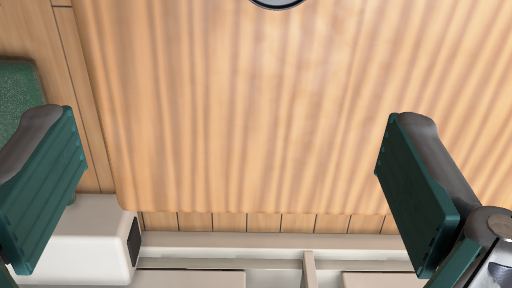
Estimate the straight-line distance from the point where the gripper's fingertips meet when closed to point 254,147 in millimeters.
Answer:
329

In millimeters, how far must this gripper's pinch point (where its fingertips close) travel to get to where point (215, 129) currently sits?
316

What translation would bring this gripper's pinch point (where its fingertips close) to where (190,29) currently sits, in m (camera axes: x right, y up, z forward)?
(-0.052, 0.102, 0.246)

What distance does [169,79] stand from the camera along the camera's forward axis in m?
0.413

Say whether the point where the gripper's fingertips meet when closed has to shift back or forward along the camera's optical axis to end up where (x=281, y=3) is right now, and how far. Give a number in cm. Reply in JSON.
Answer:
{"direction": "forward", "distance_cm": 15.6}

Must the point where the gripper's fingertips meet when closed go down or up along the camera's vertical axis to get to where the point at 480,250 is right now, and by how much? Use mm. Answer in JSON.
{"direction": "down", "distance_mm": 25}

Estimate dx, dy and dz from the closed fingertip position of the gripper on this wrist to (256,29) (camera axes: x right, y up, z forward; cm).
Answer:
(0.8, 10.3, 24.7)

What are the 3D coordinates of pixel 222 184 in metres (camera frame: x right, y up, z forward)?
(-0.040, -0.048, 0.499)

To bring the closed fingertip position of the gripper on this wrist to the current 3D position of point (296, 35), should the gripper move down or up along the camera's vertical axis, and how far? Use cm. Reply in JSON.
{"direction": "up", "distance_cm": 9.8}

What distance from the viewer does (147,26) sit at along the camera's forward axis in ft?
1.248

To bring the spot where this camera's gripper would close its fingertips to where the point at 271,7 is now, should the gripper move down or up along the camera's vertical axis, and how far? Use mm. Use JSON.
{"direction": "up", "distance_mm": 93}

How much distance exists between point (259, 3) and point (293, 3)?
0.024 meters

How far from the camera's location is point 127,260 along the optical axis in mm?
1416

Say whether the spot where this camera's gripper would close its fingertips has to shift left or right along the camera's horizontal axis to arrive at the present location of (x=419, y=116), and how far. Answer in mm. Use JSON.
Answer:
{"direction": "right", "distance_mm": 57}

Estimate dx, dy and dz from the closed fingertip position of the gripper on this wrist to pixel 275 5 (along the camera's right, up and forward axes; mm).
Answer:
(21, 95, 157)

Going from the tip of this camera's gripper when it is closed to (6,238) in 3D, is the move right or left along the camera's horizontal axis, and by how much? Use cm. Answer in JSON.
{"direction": "left", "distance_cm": 5.0}

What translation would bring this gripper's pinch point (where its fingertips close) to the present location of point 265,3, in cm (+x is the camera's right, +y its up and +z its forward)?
(1.4, 9.6, 15.6)

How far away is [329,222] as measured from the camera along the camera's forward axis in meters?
1.597
